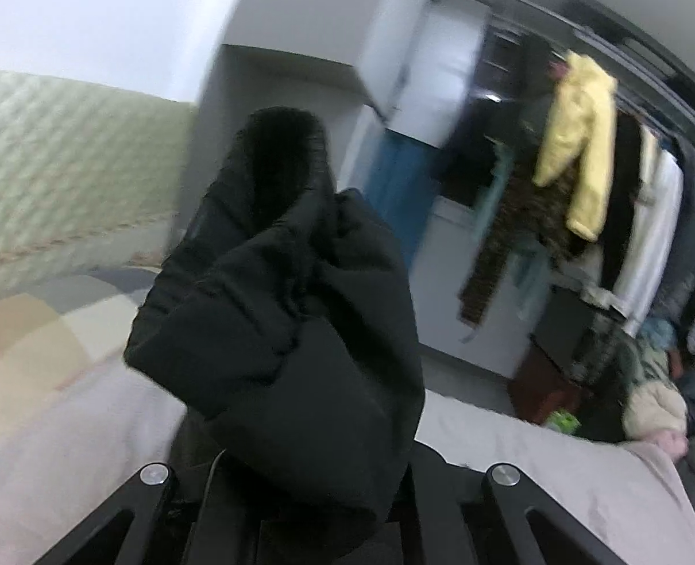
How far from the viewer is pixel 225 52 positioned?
3.053ft

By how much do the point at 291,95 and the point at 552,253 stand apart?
1.142m

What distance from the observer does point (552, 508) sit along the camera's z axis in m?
0.052

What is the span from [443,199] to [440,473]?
2.135 metres

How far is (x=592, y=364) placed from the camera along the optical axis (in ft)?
5.177

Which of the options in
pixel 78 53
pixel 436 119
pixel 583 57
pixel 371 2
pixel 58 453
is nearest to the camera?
pixel 58 453

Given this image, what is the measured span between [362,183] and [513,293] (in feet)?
4.059

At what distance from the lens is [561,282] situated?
80.40 inches

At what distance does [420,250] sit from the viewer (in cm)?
217.8

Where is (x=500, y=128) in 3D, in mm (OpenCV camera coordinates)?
(595, -589, 1185)

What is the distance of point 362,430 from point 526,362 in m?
2.451

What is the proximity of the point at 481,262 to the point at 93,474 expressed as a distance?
1404 millimetres

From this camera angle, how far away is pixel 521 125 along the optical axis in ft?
3.694

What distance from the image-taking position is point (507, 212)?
4.320 feet

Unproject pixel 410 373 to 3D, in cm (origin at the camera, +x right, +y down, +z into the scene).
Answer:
(1.5, 2.1, 8.1)

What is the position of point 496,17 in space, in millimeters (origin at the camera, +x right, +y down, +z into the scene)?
(920, -1581, 1551)

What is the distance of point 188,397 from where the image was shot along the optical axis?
0.205ft

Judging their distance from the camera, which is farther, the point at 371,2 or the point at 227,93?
the point at 227,93

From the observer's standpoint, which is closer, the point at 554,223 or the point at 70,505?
the point at 70,505

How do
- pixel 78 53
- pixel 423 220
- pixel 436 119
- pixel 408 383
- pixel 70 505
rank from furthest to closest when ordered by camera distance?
1. pixel 423 220
2. pixel 436 119
3. pixel 78 53
4. pixel 70 505
5. pixel 408 383

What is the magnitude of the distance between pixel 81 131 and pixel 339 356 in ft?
2.639

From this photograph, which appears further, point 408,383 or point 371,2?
point 371,2

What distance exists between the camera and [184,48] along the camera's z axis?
83.9 cm
